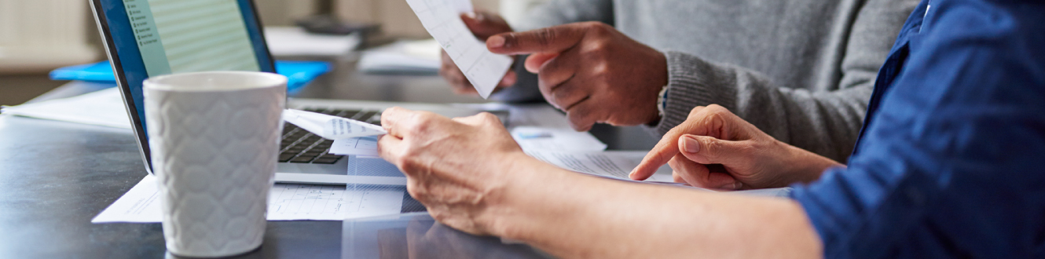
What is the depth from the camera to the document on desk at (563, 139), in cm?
82.6
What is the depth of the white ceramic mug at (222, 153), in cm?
37.0
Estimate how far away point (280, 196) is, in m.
0.52
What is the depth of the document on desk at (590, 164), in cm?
68.9
